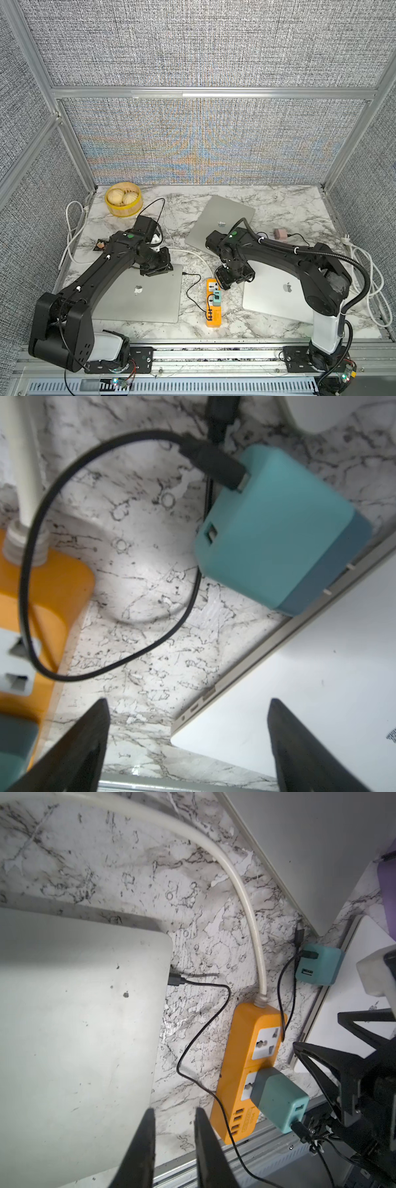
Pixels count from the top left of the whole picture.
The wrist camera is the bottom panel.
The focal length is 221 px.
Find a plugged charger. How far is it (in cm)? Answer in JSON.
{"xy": [278, 1097], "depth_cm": 21.7}
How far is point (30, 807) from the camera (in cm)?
11.8
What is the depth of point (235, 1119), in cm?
25.2
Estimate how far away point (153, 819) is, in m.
0.14
